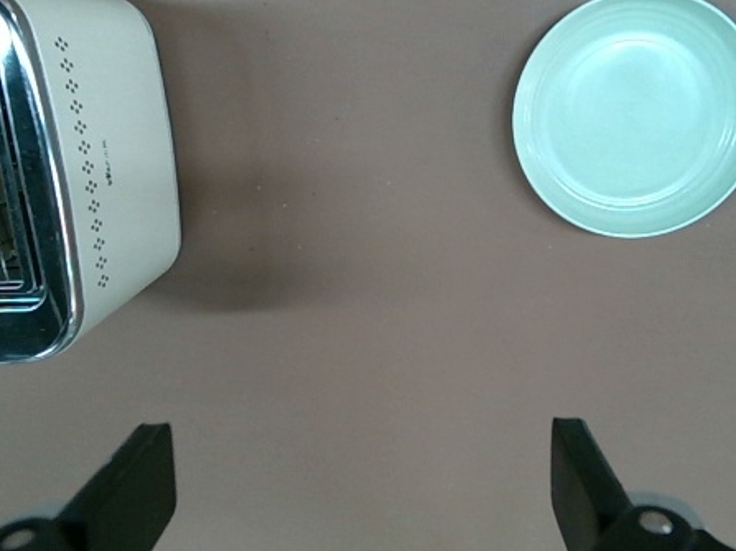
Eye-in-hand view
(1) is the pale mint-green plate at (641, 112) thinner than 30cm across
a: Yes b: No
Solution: a: Yes
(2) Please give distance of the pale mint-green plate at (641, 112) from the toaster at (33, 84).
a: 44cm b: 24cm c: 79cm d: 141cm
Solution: a: 44cm
